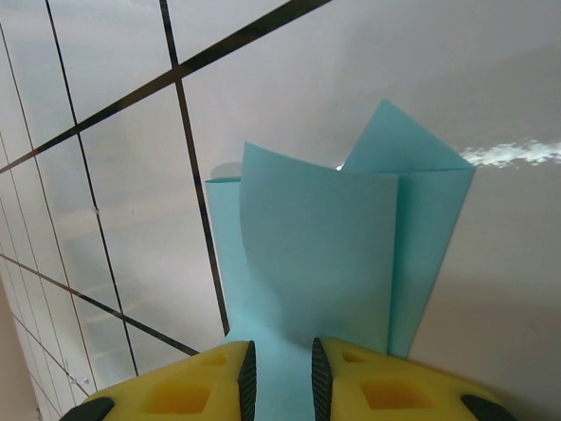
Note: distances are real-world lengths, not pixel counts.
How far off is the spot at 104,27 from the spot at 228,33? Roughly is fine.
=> 7 cm
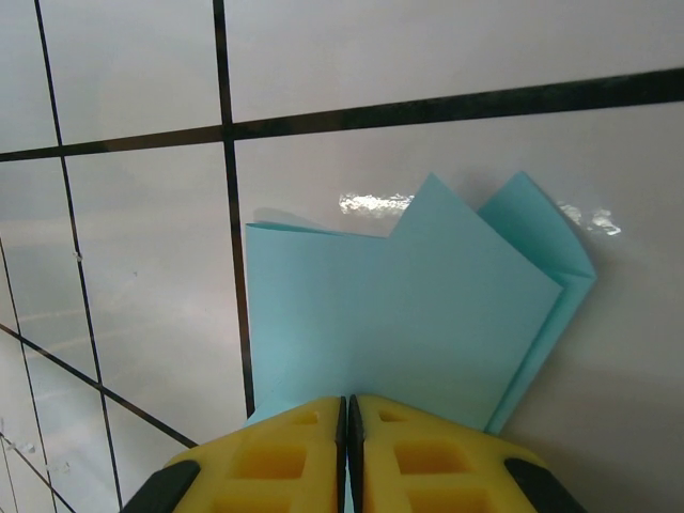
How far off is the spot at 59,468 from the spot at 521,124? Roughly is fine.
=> 30 cm
